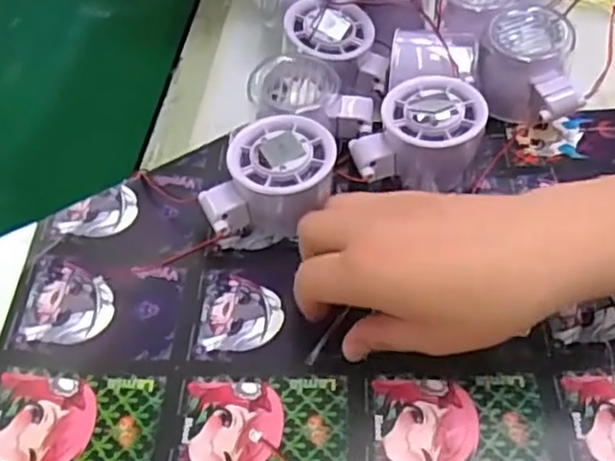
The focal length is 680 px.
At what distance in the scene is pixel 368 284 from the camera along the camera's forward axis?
0.968 ft

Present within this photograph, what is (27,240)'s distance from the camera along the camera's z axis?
0.384 metres

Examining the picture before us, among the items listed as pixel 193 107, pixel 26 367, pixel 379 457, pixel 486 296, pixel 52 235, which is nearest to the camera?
pixel 486 296

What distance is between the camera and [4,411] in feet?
1.098

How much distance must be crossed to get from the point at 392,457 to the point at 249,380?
3.18 inches

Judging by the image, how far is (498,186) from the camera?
1.362 feet

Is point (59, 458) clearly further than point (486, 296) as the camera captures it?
Yes

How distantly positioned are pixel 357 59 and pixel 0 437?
0.977 ft

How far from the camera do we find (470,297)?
281 mm

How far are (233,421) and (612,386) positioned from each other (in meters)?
0.183

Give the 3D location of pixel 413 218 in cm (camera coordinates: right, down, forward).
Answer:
(4.6, -0.5, 29.3)

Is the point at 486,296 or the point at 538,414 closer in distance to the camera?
the point at 486,296

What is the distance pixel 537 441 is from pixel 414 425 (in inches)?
2.22

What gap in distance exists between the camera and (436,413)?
1.062ft

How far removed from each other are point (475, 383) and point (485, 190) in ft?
0.442

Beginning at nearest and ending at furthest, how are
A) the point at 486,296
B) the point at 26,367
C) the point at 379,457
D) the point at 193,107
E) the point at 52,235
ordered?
the point at 486,296
the point at 379,457
the point at 26,367
the point at 52,235
the point at 193,107

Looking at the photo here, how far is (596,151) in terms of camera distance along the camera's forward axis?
423 millimetres

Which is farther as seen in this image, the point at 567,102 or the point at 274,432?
the point at 567,102

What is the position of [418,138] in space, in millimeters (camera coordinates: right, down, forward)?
(63, -52, 378)

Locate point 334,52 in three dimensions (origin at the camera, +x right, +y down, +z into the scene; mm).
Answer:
(17, -114, 430)

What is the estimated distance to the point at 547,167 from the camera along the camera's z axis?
16.52 inches

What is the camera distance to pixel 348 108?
0.416m

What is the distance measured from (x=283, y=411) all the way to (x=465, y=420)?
0.087m
